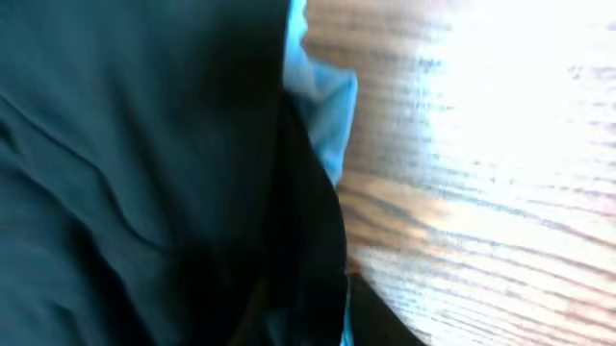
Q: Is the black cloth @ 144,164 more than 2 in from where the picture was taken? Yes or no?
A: Yes.
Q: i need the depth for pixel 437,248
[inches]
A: 4.3 in.
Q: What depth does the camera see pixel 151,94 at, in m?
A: 0.069 m.
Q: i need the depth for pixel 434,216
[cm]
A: 10.8 cm.
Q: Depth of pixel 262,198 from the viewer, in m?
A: 0.085 m.
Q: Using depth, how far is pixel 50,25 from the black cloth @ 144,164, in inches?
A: 1.4 in.
